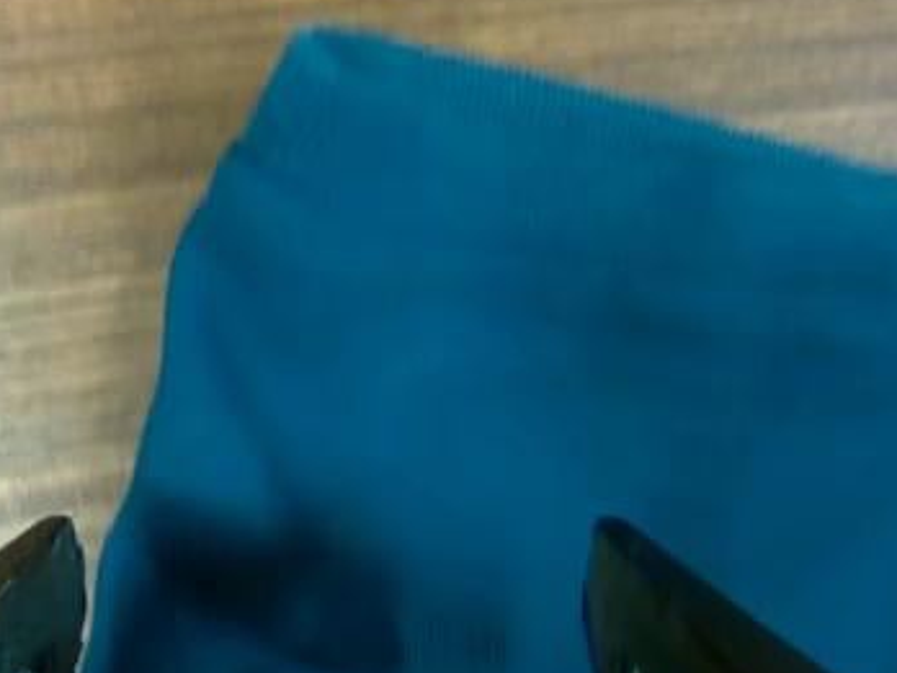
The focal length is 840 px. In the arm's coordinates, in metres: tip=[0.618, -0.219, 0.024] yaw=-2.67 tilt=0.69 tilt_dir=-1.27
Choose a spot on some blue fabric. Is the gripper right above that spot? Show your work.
Blue fabric: pixel (555, 310)
Spot straight below the gripper: (309, 536)
Error right in the image: about 0.037 m
Error up in the image: about 0.034 m
Image right, in the arm's axes = (cos(yaw), sin(yaw)) = (cos(-2.67), sin(-2.67)) = (-0.891, -0.454)
Image up, in the arm's axes = (-sin(yaw), cos(yaw)) = (0.454, -0.891)
Move = error right * image right + error up * image up = 0.037 * (-0.891, -0.454) + 0.034 * (0.454, -0.891) = (-0.018, -0.047) m
Goal = tip + move = (0.618, -0.219) + (-0.018, -0.047) = (0.600, -0.266) m
Distance to move = sqrt((-0.018)^2 + (-0.047)^2) = 0.050 m
Lined up (within 0.02 m)? 0.050 >= 0.02, so no
